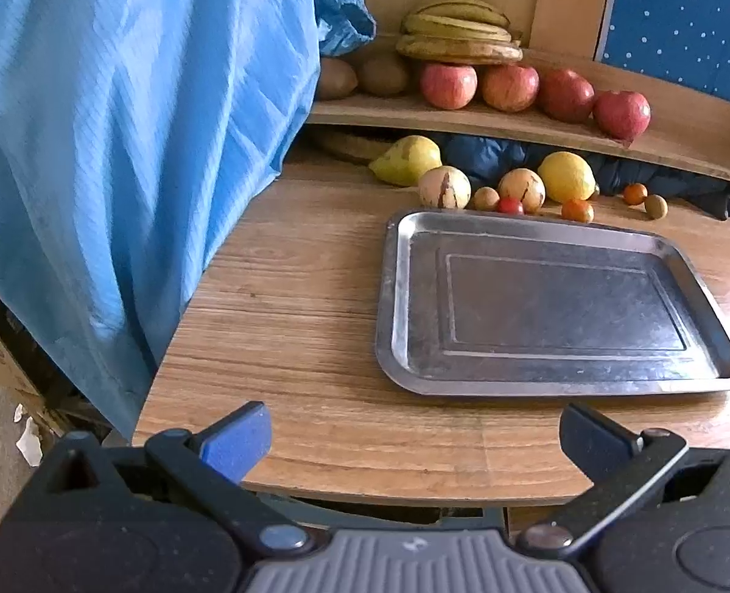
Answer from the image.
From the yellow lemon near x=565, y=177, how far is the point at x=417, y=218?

That's roughly 6.7 in.

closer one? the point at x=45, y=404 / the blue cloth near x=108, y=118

The blue cloth near x=108, y=118 is closer to the camera.

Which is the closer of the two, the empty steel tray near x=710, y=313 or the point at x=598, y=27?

The empty steel tray near x=710, y=313, I think.

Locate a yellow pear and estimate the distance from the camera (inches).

x=409, y=159, 17.1 in

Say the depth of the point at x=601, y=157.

18.0 in.

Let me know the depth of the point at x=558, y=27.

About 17.6 in from the camera.

